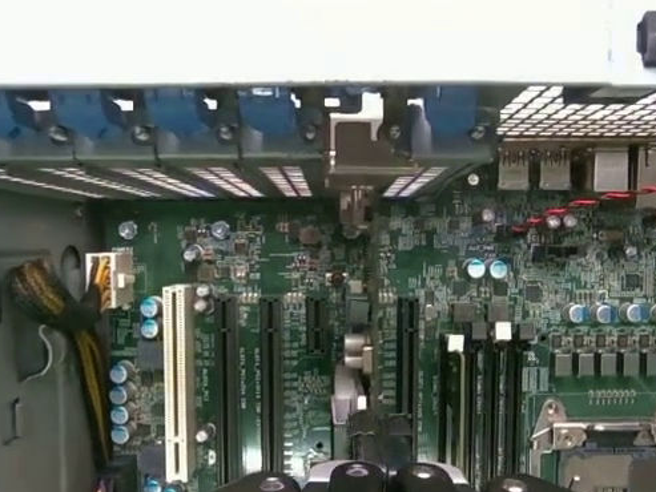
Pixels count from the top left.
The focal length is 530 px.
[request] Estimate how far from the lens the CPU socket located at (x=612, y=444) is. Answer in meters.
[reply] Looks like 0.231 meters.
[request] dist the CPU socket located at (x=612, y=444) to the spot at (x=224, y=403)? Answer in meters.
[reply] My estimate is 0.179 meters.
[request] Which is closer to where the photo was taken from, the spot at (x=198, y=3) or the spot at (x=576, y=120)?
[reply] The spot at (x=198, y=3) is closest.
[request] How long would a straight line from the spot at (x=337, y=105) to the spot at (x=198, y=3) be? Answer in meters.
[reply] Around 0.047 meters, point to point.
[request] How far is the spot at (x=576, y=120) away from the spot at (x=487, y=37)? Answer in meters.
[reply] ~0.104 meters
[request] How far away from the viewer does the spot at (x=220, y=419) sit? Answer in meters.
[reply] The depth is 0.234 meters.
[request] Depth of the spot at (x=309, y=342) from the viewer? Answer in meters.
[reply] I'd say 0.229 meters.
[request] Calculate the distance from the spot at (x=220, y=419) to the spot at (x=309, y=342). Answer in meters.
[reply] They're about 0.055 meters apart.
